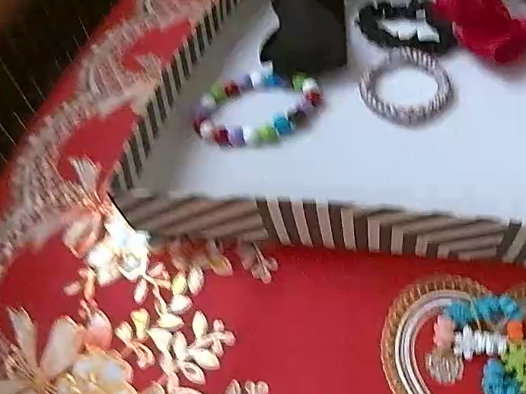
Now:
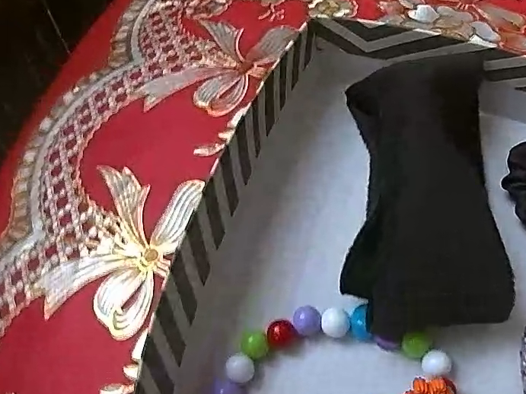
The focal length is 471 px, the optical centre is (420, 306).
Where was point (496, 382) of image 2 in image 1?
[346, 96]
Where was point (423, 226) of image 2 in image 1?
[296, 22]
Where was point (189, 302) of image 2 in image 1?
[186, 69]
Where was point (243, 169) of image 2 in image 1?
[215, 26]
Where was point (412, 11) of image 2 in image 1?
out of view
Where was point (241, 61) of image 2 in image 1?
hidden
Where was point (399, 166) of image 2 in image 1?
[286, 5]
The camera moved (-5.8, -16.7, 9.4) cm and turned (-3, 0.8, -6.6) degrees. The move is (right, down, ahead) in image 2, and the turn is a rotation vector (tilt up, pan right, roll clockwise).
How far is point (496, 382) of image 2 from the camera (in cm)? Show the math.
In image 1: (346, 96)
Lens distortion: too large to triangulate
Depth by eye: about 15.4 cm
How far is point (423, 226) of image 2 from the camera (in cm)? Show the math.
In image 1: (296, 22)
Lens distortion: too large to triangulate
Depth by eye: about 13.4 cm
